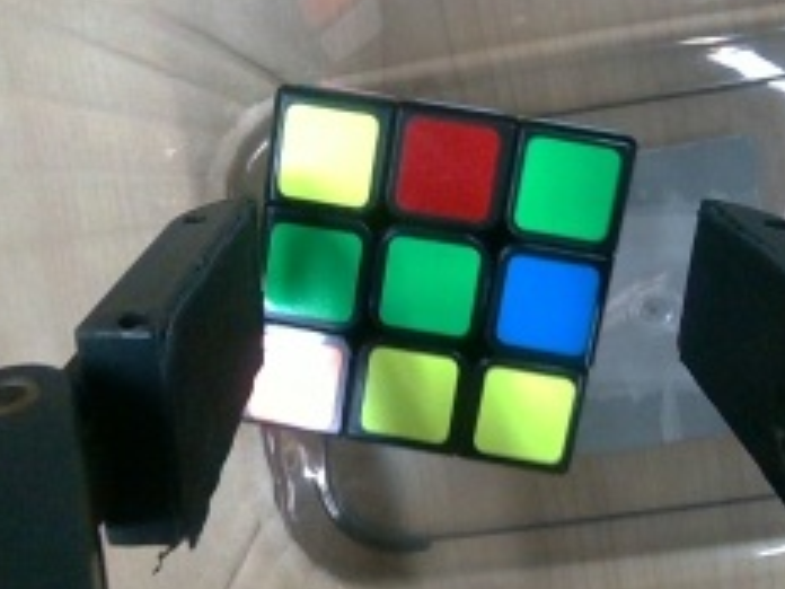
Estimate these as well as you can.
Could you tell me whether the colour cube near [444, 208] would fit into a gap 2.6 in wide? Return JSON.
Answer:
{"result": true}
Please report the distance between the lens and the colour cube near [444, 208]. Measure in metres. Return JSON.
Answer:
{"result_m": 0.091}
